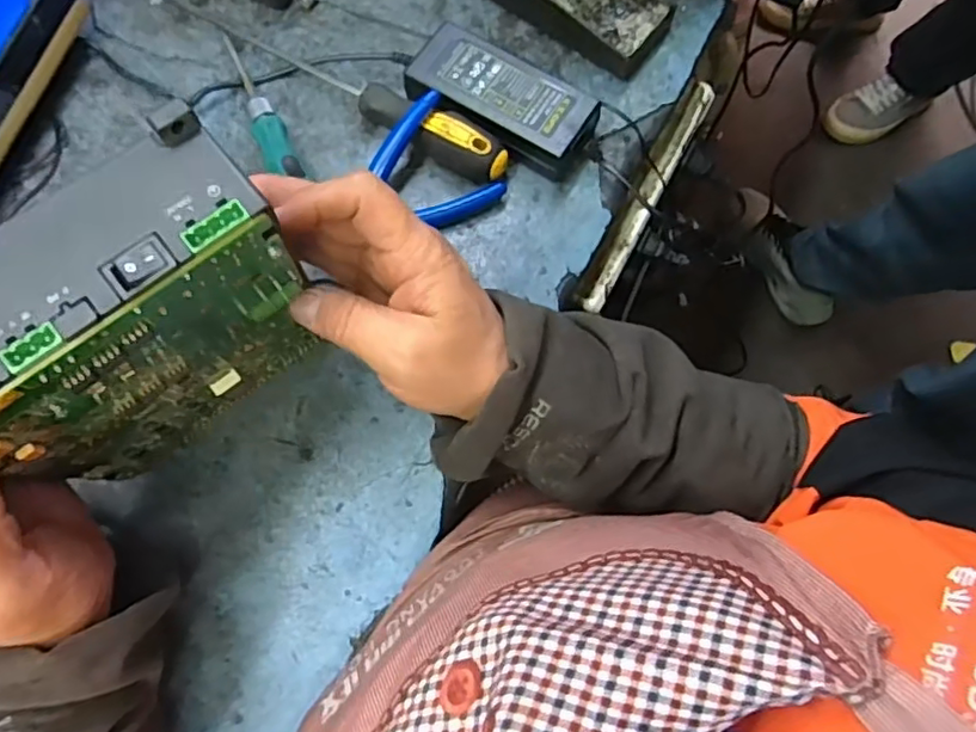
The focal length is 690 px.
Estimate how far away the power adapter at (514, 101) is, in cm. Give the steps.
Endpoints: (418, 51), (584, 147)
True span ≈ 13.3 cm
Span in the image = √((584 - 418)² + (147 - 51)²) = 192 px
Distance from the camera = focal length · true span / span in the image = 690 · 13.3 / 192 = 47.8 cm
